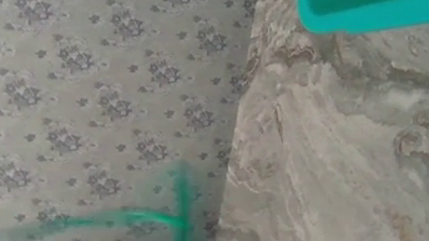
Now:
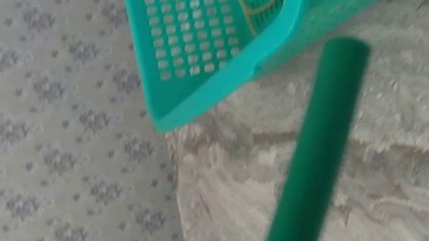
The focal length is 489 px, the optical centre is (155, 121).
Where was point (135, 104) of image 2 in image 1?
out of view
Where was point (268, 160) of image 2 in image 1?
[403, 103]
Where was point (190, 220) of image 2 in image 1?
[249, 132]
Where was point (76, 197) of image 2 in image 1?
[133, 69]
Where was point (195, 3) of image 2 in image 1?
out of view
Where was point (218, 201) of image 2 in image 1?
[301, 125]
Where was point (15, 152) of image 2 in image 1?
out of view
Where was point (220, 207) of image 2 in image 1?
[299, 132]
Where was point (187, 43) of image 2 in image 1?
out of view
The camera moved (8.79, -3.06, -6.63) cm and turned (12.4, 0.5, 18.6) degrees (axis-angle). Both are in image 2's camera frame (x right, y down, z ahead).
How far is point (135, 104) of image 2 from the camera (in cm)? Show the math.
In image 1: out of view, so can't triangulate
Depth by eye: about 81.2 cm
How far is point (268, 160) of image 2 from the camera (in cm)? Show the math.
In image 1: (403, 103)
Lens distortion: small
Corrected for the turn = (403, 103) rotated by (-12.4, -0.5, -18.6) degrees = (396, 130)
Disparity in x = 396 - 268 = 128 px
Pixels from centre = 396 - 155 = 241 px
Depth = (focal length * move right - pixels from centre * move ahead) / disparity = (489 * 8.79 - 241 * (-6.63)) / 128 = (4298.31 - (-1597.83)) / 128 = 5896.14 / 128 = 46.1 cm
